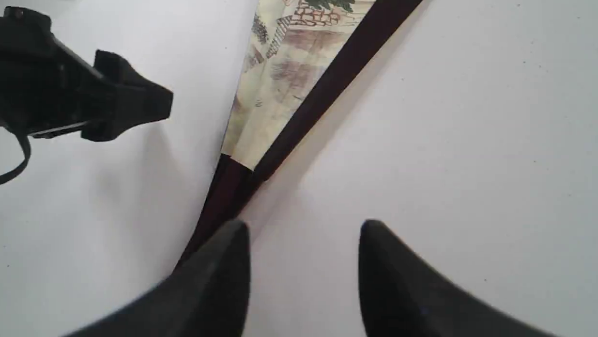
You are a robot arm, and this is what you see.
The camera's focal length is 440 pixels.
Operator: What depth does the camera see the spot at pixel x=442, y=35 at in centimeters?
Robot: 28.7
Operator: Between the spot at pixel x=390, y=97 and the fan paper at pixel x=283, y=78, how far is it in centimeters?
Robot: 8.0
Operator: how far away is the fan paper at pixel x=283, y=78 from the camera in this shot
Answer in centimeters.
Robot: 32.1
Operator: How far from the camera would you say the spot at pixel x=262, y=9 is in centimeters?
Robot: 35.6
